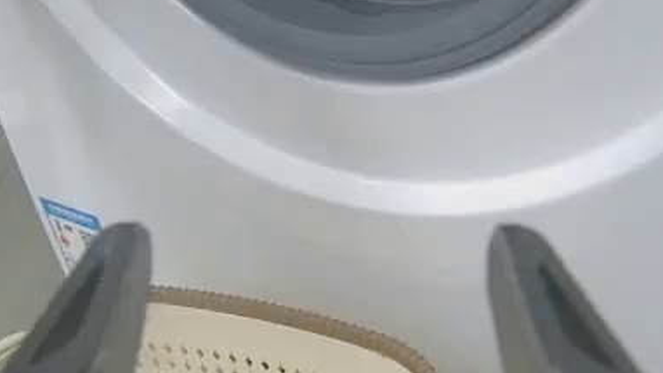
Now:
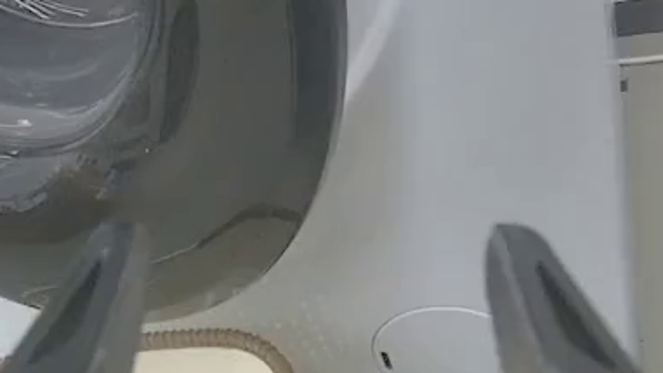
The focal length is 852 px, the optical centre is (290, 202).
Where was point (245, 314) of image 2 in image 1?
[409, 326]
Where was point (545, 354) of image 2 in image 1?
on the gripper
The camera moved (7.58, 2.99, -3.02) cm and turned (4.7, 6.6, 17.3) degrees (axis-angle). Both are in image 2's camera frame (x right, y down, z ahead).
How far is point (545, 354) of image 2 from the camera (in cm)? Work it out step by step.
In image 1: it moves with the camera, so can't triangulate
Depth ≈ 8.9 cm
